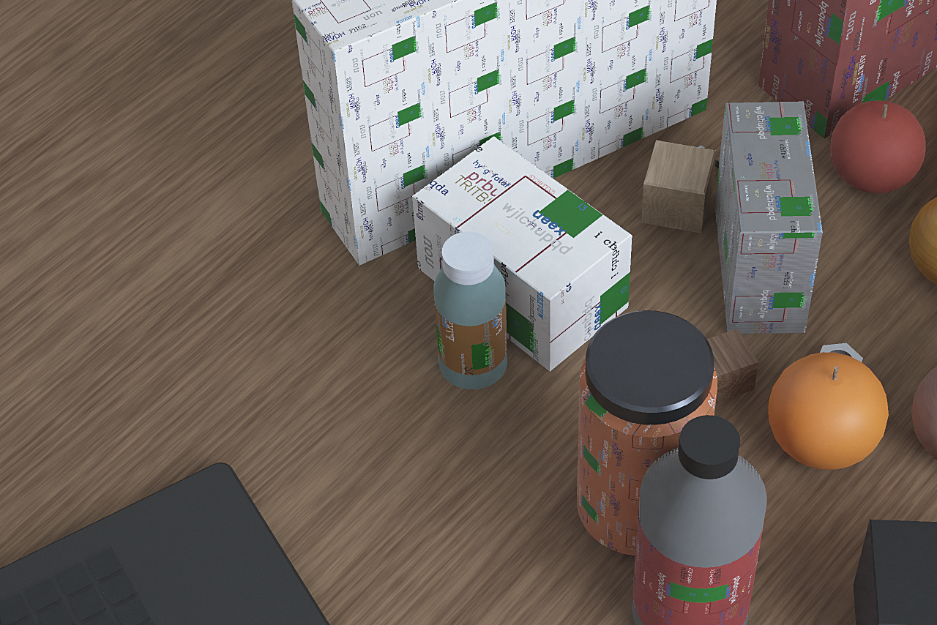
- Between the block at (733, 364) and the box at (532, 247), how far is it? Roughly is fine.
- About 140 millimetres, straight-line.
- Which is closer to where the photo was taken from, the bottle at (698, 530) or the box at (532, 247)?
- The bottle is in front.
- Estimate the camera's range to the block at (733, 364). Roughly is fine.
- Maybe 1153 millimetres.
